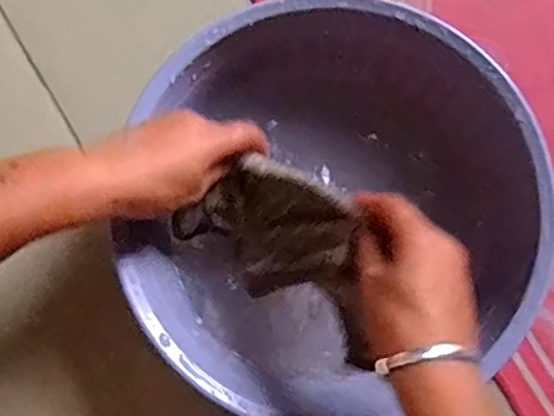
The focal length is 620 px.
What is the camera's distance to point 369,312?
368 mm

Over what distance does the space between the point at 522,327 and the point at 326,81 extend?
25.6cm

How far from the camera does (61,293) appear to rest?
0.567 m

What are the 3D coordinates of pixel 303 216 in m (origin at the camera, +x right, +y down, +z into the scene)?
(0.020, 0.006, 0.469)

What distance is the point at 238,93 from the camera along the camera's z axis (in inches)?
21.28

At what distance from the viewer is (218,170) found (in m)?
0.453

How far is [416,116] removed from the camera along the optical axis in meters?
0.545

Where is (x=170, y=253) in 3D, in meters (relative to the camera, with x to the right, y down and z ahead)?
(-0.091, 0.039, 0.532)

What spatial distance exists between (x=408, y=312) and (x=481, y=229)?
0.205m

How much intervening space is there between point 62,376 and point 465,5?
523 mm

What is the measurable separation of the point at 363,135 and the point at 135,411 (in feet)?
1.077

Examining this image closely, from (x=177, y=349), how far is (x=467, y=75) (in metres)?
0.323

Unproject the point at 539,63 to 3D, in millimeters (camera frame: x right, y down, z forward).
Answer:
(252, -139, 602)

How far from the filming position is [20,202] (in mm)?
345

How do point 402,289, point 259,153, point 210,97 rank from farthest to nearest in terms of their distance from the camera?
point 210,97 > point 259,153 > point 402,289

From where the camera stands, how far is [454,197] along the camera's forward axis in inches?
21.38

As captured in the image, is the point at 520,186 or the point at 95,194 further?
the point at 520,186

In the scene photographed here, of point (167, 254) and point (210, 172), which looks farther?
point (167, 254)

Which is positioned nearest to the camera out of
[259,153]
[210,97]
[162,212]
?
[162,212]

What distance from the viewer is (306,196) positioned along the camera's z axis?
0.465 m

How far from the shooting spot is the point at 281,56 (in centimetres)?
53.5

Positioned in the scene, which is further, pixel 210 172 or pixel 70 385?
pixel 70 385

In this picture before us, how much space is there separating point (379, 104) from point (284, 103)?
0.084 meters
